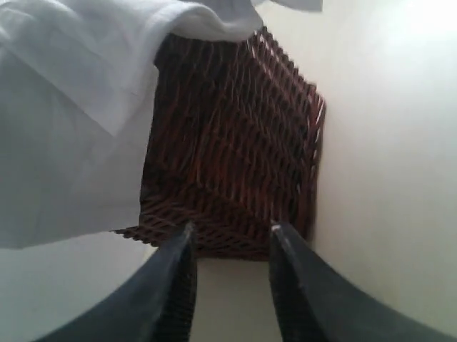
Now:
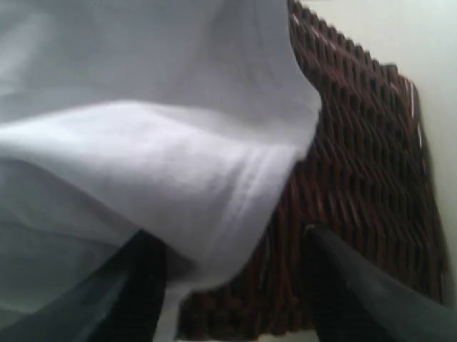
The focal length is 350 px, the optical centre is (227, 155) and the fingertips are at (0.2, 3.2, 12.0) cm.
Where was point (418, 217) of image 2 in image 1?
[300, 182]
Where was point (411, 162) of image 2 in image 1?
[305, 148]
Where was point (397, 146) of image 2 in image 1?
[298, 134]
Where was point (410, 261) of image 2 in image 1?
[286, 205]
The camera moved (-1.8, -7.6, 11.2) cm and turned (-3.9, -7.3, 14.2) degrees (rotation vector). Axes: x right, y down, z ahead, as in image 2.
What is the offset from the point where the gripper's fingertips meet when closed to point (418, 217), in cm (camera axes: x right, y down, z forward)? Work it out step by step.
In image 1: (300, 182)
Lens distortion: small
Corrected for the turn = (300, 182) rotated by (3.9, 7.3, -14.2) degrees = (349, 134)
Disparity in y = 134 - 217 = -83 px
Pixels from centre = 134 - 155 = -21 px
Depth = (focal length × move down - pixels from centre × move ahead) / disparity = (350 × (-7.6) - (-21) × 11.2) / (-83) = (-2660 - (-235.2)) / (-83) = -2424.8 / (-83) = 29.2 cm
Right of the camera ≈ 15.8 cm
Down from the camera ≈ 5.1 cm
From the fingertips = (right, down, depth) - fingertips = (15.8, 5.1, 29.2) - (0.2, 3.2, 12.0) = (15.6, 1.9, 17.2) cm
Would closing now pinch that exact spot? no
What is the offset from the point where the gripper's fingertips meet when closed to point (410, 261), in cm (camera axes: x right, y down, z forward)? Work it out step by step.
In image 1: (286, 205)
Lens distortion: small
Corrected for the turn = (286, 205) rotated by (3.9, 7.3, -14.2) degrees = (340, 160)
Disparity in y = 160 - 261 = -101 px
Pixels from centre = 160 - 155 = 5 px
Depth = (focal length × move down - pixels from centre × move ahead) / disparity = (350 × (-7.6) - 5 × 11.2) / (-101) = (-2660 - 56) / (-101) = -2716 / (-101) = 26.9 cm
Right of the camera ≈ 13.9 cm
Down from the camera ≈ 8.1 cm
From the fingertips = (right, down, depth) - fingertips = (13.9, 8.1, 26.9) - (0.2, 3.2, 12.0) = (13.7, 4.9, 14.9) cm
Would closing now pinch that exact spot? no
